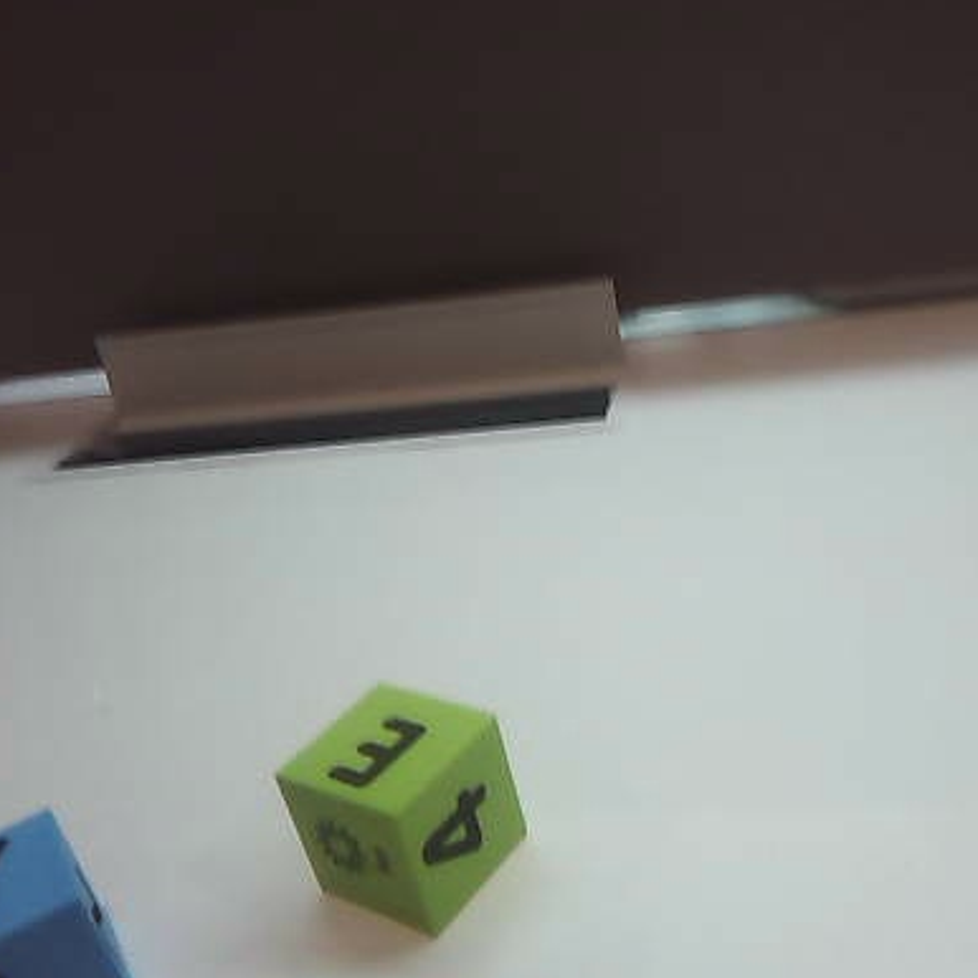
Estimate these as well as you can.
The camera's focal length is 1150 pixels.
If a plate must go to the right of both the blue block seen at (3, 964) and the green block seen at (404, 801) in the image, which one must it go beside, the blue block seen at (3, 964) or the green block seen at (404, 801)?

The green block.

Which side of the frame, right or left, holds the blue block seen at (3, 964)?

Left.

